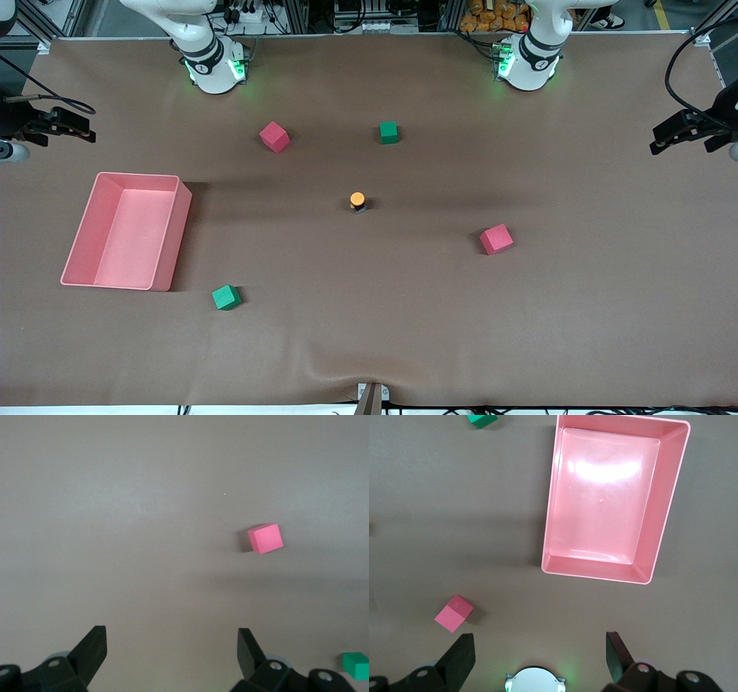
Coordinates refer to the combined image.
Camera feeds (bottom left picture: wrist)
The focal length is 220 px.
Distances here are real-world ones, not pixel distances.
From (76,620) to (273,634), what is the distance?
574 mm

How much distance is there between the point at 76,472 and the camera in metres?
0.584

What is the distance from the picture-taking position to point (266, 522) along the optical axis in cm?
59.3

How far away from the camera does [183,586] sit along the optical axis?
0.628 m

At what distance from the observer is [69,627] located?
2.158ft

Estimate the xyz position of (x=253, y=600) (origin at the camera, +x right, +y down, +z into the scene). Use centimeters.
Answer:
(18.9, 12.5, 62.9)

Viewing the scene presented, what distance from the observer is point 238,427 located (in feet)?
1.823

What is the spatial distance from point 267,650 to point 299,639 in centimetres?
9.6

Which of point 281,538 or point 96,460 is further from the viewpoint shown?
point 96,460

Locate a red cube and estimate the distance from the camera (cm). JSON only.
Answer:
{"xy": [265, 538], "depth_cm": 54.1}

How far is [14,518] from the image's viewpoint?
60.8 cm

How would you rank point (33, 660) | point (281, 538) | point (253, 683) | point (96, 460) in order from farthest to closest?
point (33, 660) → point (96, 460) → point (281, 538) → point (253, 683)

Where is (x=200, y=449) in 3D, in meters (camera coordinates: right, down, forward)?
(0.037, -0.272, 0.567)

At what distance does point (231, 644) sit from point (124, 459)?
1.944ft

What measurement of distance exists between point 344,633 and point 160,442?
28.99 inches

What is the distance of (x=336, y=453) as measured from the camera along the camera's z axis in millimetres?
560

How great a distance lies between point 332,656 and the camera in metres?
0.651

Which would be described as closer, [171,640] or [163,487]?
[163,487]
